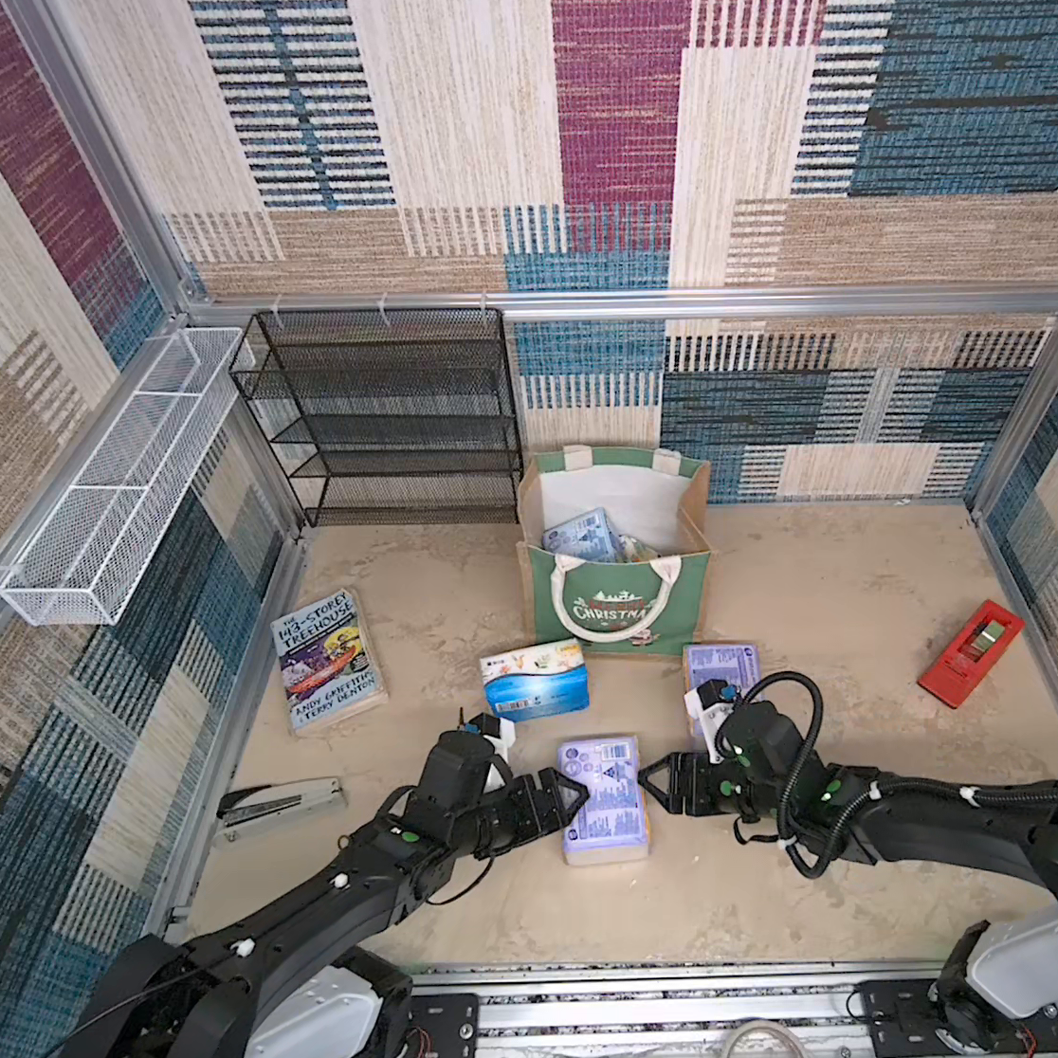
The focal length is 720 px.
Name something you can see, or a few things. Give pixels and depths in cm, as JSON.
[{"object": "green burlap Christmas canvas bag", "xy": [614, 548], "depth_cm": 100.2}, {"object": "red tape dispenser", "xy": [982, 640], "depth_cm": 97.9}, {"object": "black wire mesh shelf", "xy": [369, 410], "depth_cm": 111.7}, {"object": "black stapler", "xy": [288, 807], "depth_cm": 88.3}, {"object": "colourful paperback book", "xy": [330, 671], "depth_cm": 100.7}]
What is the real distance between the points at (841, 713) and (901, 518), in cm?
41.7
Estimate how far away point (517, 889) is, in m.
0.846
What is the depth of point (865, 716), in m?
0.979
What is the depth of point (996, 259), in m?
0.936
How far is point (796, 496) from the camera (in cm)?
127.0
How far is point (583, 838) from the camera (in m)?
0.823
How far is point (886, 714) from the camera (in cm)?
98.0
